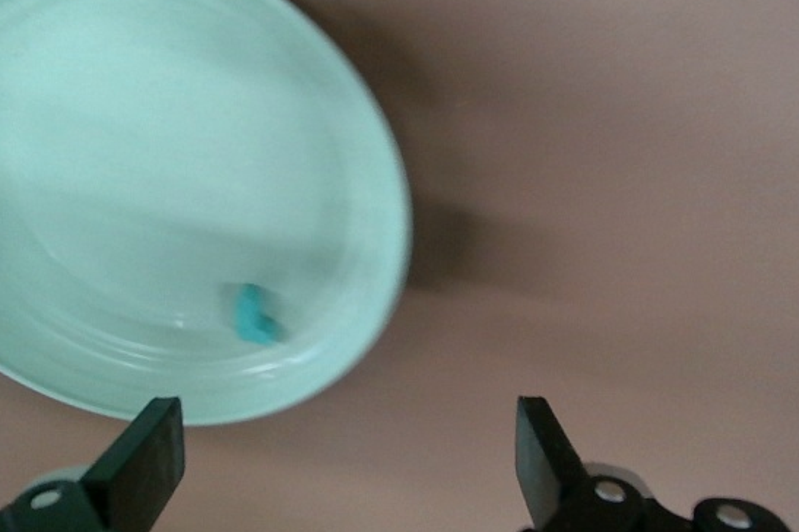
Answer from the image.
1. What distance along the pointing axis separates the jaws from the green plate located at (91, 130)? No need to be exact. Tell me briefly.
That'd be 51 mm.
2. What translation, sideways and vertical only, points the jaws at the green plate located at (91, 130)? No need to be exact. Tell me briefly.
Adjust 99 mm left and 82 mm up.
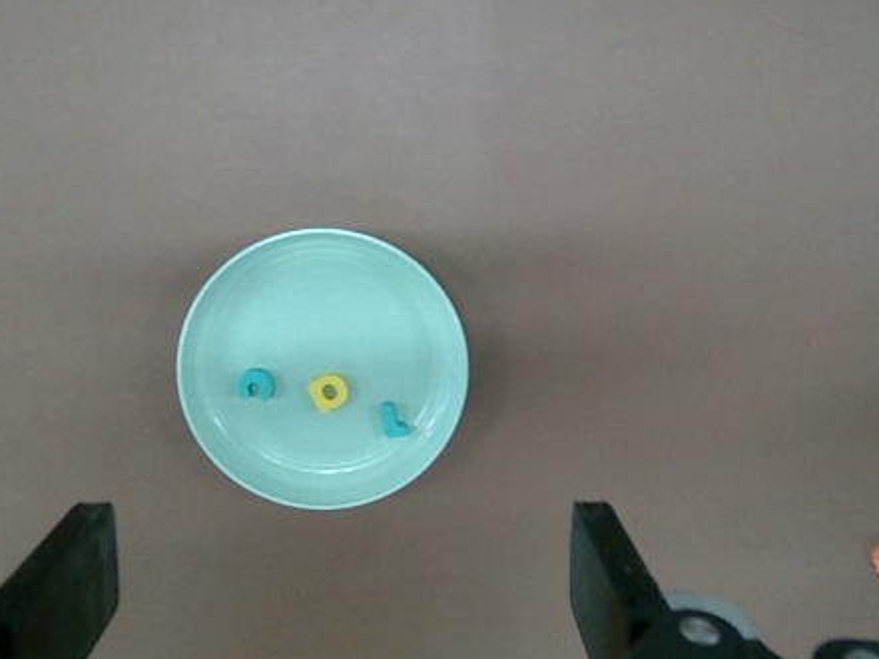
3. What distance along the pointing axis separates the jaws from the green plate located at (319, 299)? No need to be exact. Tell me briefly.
That'd be 374 mm.
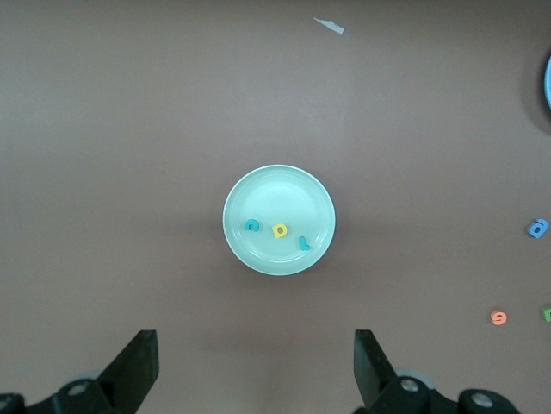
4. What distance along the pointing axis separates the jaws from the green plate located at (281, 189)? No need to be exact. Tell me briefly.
That'd be 440 mm.
